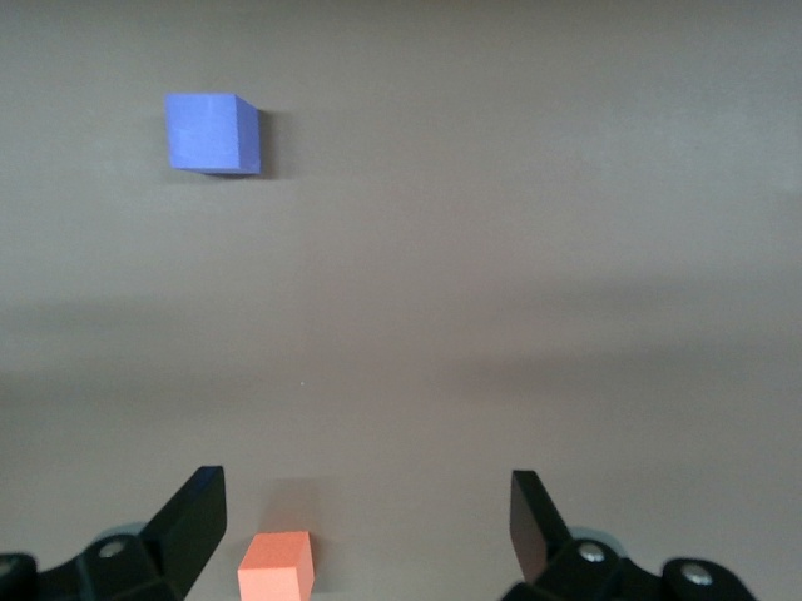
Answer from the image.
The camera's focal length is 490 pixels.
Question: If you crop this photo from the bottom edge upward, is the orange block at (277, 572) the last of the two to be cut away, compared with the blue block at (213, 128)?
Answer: no

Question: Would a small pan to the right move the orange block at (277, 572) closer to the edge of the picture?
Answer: yes

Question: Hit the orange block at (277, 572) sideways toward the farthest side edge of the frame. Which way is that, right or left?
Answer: right

